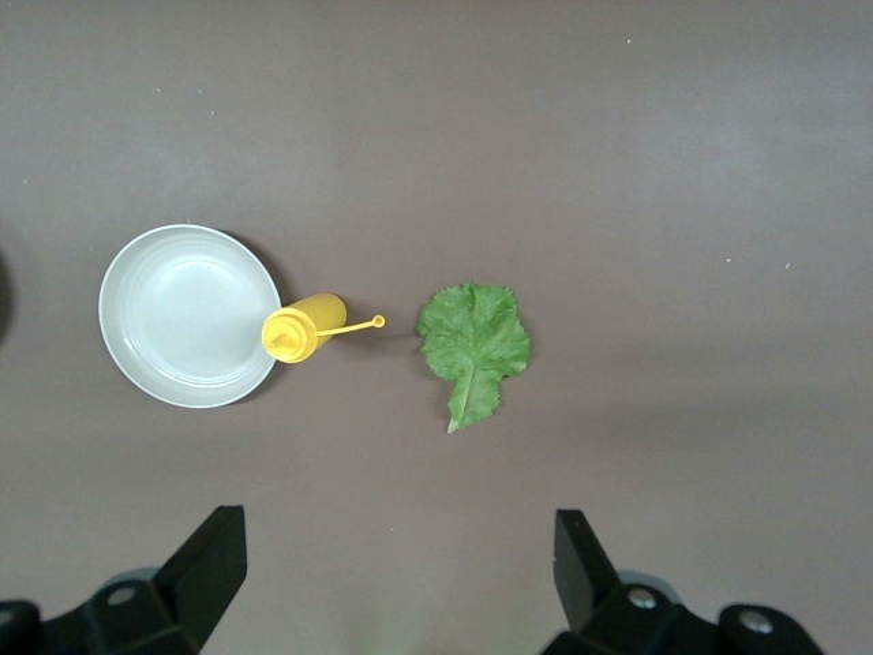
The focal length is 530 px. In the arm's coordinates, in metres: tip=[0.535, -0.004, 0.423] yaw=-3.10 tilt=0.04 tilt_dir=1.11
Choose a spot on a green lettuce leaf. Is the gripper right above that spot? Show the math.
Green lettuce leaf: at (474, 341)
Spot straight below the gripper: (433, 327)
Error right in the image ≈ 0.043 m
Error up in the image ≈ -0.016 m
Image right, in the arm's axes = (cos(yaw), sin(yaw)) = (cos(-3.10), sin(-3.10)) = (-0.999, -0.042)
Image up, in the arm's axes = (-sin(yaw), cos(yaw)) = (0.042, -0.999)
Move = error right × image right + error up × image up = 0.043 × (-0.999, -0.042) + (-0.016) × (0.042, -0.999) = (-0.044, 0.014) m
Target = tip + move = (0.535, -0.004) + (-0.044, 0.014) = (0.491, 0.010) m
Distance to move = √((-0.044)² + 0.014²) = 0.046 m
Lined up (within 0.02 m)? 0.046 ≥ 0.02, so no
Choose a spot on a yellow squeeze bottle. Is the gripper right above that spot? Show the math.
Yellow squeeze bottle: at (302, 330)
Spot straight below the gripper: (433, 327)
Error right in the image ≈ -0.104 m
Error up in the image ≈ 0.018 m
Image right, in the arm's axes = (cos(yaw), sin(yaw)) = (cos(-3.10), sin(-3.10)) = (-0.999, -0.042)
Image up, in the arm's axes = (-sin(yaw), cos(yaw)) = (0.042, -0.999)
Move = error right × image right + error up × image up = -0.104 × (-0.999, -0.042) + 0.018 × (0.042, -0.999) = (0.105, -0.014) m
Target = tip + move = (0.535, -0.004) + (0.105, -0.014) = (0.640, -0.018) m
Distance to move = √(0.105² + (-0.014)²) = 0.106 m
Lined up (within 0.02 m)? 0.106 ≥ 0.02, so no
